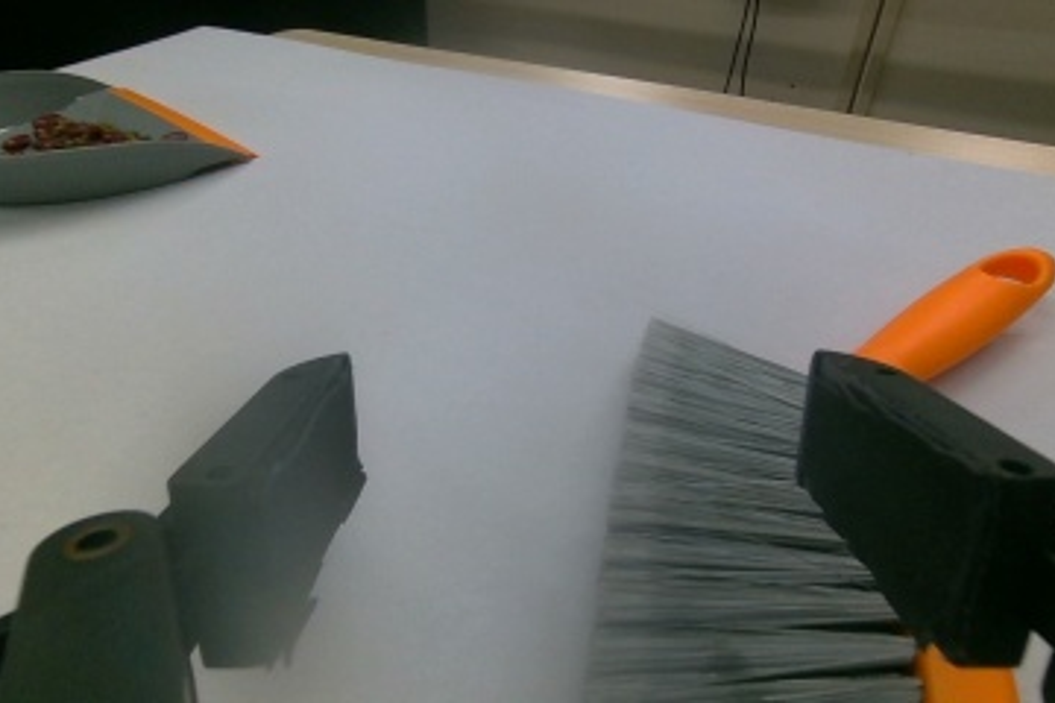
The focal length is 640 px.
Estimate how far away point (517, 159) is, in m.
0.338
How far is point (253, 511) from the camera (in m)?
0.065
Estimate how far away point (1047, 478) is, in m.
0.062
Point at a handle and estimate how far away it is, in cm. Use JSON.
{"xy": [971, 306], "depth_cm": 20.3}
